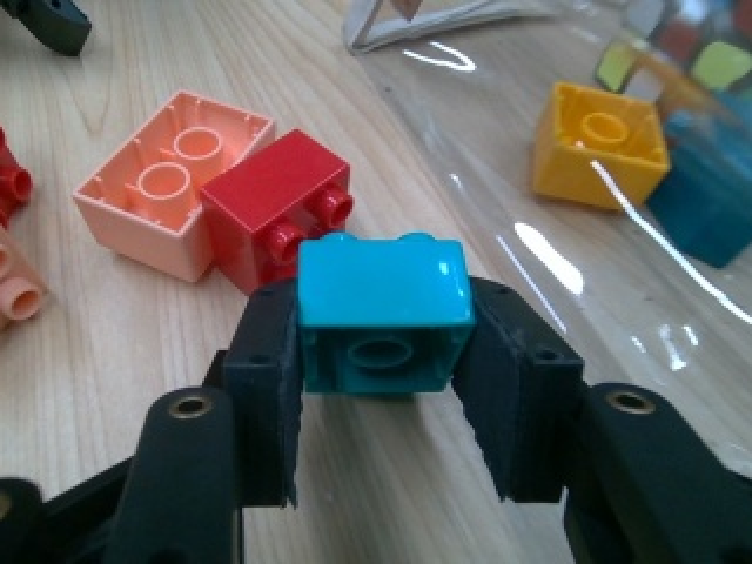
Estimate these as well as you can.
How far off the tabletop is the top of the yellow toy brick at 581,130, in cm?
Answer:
2.3 cm.
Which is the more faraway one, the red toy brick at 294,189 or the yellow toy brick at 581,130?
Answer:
The yellow toy brick.
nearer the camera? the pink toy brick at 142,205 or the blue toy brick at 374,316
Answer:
The blue toy brick.
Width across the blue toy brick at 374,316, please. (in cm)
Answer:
3.1 cm.
